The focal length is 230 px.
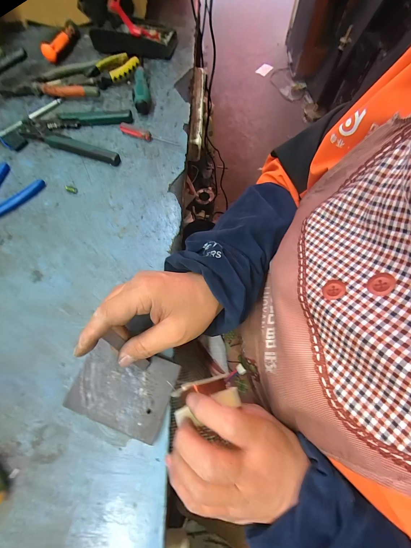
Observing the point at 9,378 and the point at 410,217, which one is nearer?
the point at 410,217

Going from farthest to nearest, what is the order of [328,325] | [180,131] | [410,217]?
1. [180,131]
2. [328,325]
3. [410,217]

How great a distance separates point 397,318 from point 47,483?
34.6 cm

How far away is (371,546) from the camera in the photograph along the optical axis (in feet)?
0.59

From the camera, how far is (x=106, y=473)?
0.24 m

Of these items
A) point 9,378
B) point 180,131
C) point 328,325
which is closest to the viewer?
point 328,325

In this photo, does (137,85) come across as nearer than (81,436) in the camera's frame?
No

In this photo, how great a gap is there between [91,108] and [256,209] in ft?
1.25

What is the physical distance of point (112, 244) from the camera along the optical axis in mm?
328

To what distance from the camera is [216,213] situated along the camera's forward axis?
130.6cm

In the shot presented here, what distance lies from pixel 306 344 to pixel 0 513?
1.094 feet

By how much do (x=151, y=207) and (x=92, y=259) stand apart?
11.4 centimetres

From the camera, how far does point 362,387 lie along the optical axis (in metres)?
0.16

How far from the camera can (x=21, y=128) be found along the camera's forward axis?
0.40 metres

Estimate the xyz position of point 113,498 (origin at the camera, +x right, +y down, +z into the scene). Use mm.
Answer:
(-91, 222, 231)

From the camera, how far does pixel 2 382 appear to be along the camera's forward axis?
0.878ft

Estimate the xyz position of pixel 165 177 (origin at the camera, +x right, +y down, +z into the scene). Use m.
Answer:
(-0.064, -0.155, 0.373)

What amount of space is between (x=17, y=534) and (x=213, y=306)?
0.28 metres

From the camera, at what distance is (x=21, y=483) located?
9.25 inches

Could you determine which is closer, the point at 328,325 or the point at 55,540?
the point at 328,325

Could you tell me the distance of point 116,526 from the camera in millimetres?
224

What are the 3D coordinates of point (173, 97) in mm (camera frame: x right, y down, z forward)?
(-60, -334, 441)

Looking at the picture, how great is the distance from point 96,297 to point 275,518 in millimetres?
287
